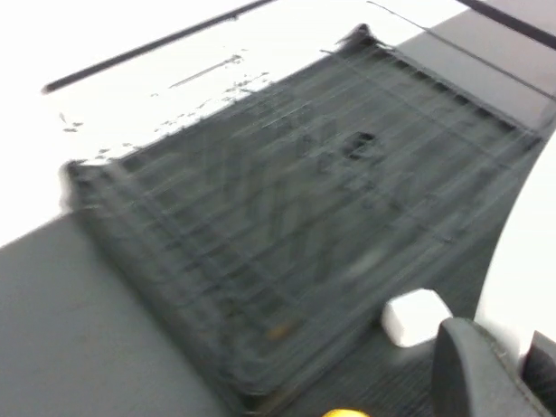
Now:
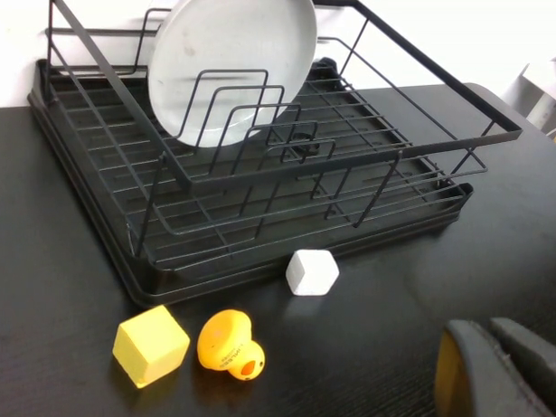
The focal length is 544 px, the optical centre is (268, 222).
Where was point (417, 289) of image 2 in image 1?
hidden
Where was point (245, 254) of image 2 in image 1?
[336, 320]
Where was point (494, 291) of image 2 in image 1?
out of view
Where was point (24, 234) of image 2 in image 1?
[111, 379]
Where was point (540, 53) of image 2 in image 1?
out of view
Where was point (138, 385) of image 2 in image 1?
out of view
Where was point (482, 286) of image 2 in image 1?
out of view
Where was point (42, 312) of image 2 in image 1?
out of view
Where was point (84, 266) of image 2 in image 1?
[179, 395]
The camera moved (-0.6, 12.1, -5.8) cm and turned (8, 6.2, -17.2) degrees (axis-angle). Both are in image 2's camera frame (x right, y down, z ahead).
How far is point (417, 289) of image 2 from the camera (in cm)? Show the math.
Same point in image 1: hidden, so can't triangulate
Estimated depth ~ 56.4 cm
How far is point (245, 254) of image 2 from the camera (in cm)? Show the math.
Same point in image 1: (336, 320)
Lens distortion: small
Without the rotation = (336, 320) rotated by (-8, -6.2, 17.2) degrees = (234, 407)
Parallax in y = 407 - 254 = 153 px
Pixels from centre = 407 - 222 = 185 px
Depth = (focal length * move down - pixels from centre * move ahead) / parallax = (544 * 12.1 - 185 * (-5.8)) / 153 = (6582.4 - (-1073)) / 153 = 7655.4 / 153 = 50.0 cm
